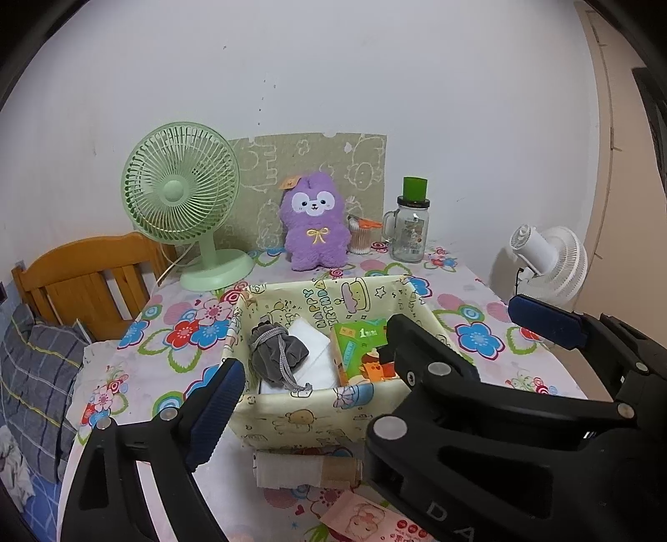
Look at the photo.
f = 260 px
Need depth of the purple plush toy from the camera. (Unit: millimeters) Answer in JSON. -> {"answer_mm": 512}
Need depth of the green desk fan from the camera. (Unit: millimeters) Answer in JSON. -> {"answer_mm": 316}
Need depth of the yellow cartoon-print fabric basket from the camera. (Unit: millimeters) Answer in JSON. -> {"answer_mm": 172}
Width of the purple plush toy please. (Unit: millimeters) Answer in JSON. -> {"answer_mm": 122}
